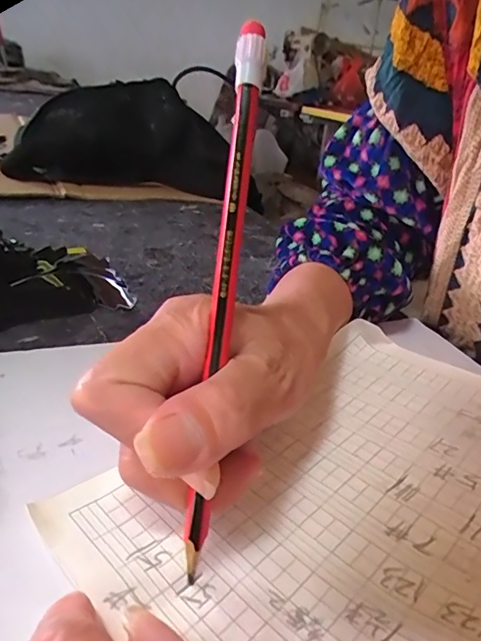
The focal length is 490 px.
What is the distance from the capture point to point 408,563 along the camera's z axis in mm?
161

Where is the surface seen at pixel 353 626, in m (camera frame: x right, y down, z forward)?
(0.032, 0.088, 0.142)

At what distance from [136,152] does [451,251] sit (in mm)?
427

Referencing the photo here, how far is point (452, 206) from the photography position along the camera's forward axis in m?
0.28

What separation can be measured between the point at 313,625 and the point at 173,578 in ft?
0.14

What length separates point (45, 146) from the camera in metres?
0.54

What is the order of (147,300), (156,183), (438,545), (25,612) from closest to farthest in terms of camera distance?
(25,612), (438,545), (147,300), (156,183)

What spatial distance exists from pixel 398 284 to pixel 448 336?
7.1 centimetres

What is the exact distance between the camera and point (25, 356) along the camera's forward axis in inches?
10.10

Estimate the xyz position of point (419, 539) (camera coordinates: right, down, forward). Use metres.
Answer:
(0.062, 0.075, 0.170)

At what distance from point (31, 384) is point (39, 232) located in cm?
22.9

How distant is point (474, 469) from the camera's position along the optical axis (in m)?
0.20

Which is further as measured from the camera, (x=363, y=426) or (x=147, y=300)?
(x=147, y=300)

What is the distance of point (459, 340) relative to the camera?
32.8cm

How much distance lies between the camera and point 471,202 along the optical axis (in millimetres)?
273

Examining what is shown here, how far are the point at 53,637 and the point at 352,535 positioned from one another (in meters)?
0.11

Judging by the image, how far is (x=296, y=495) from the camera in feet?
0.61

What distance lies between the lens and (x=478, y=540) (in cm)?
16.9

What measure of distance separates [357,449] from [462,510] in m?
0.05

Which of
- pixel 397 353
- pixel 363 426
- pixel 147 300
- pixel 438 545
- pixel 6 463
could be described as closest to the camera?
pixel 438 545

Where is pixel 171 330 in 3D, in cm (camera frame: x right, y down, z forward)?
(-2.1, 0.3, 15.4)

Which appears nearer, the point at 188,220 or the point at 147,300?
the point at 147,300

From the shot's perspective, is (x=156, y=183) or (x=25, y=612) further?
(x=156, y=183)
